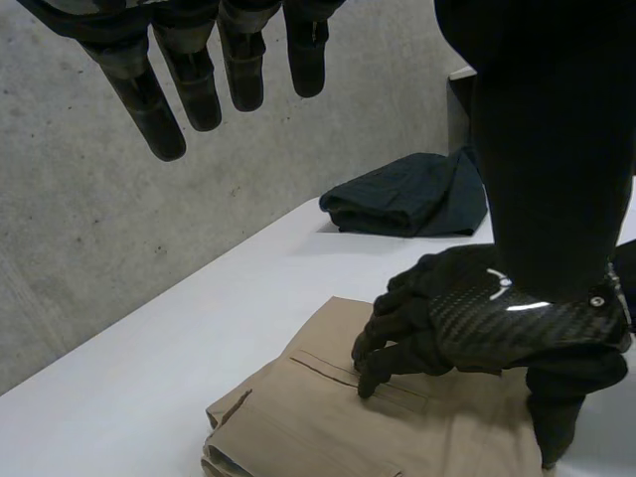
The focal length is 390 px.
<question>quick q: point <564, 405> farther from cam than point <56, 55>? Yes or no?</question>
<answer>no</answer>
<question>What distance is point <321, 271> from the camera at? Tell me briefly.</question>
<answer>I'd estimate 601 mm.</answer>
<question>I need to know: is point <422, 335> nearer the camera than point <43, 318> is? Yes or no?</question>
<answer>yes</answer>
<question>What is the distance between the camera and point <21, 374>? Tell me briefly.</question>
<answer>Close to 570 mm.</answer>
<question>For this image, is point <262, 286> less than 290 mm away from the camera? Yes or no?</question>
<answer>no</answer>
